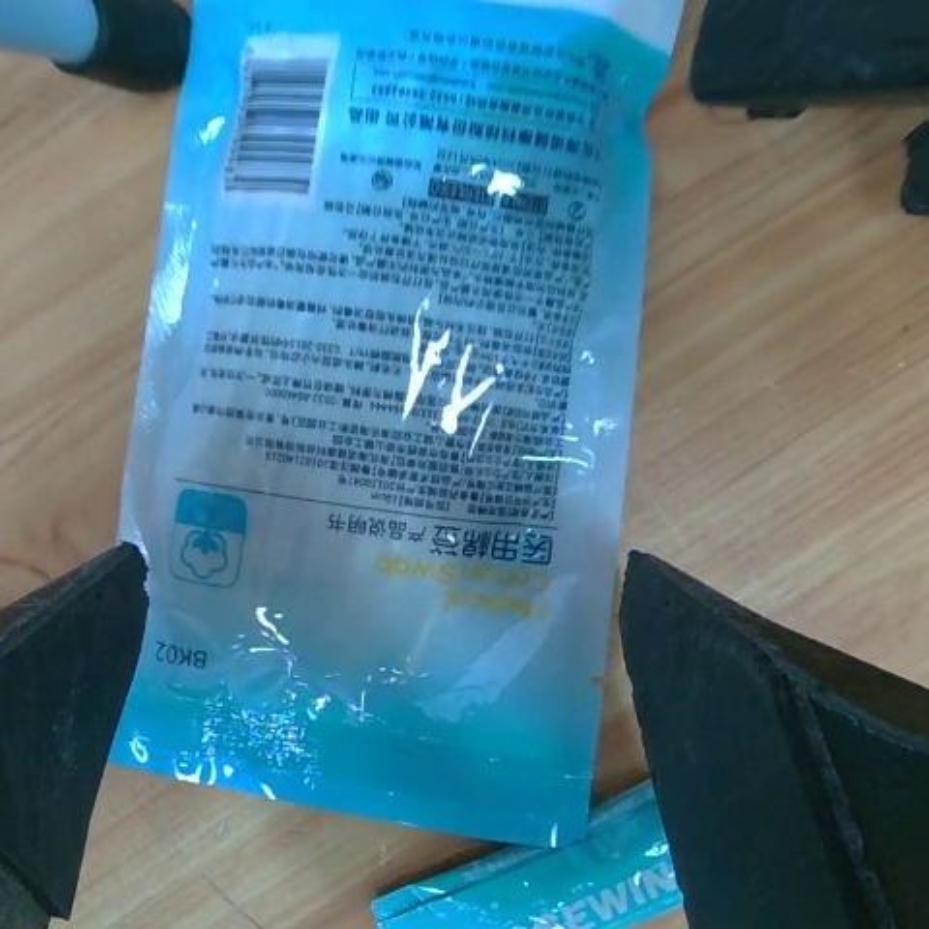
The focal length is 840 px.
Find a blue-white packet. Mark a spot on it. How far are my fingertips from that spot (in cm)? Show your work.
Where the fingertips would meet: at (378, 571), depth ~ 14.9 cm
Blue-white packet: at (380, 453), depth ~ 14.9 cm
Forward = object depth - fingertip depth = 14.9 - 14.9 = 0.0 cm
Right of the fingertips ~ 0.0 cm
Down from the fingertips ~ -2.1 cm
Straight-line distance = sqrt(forward**2 + right**2 + down**2) = sqrt(0.0**2 + 0.0**2 + (-2.1)**2) = 2.1 cm
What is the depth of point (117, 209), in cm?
16.9
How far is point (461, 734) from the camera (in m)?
0.150
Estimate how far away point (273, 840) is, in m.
0.160
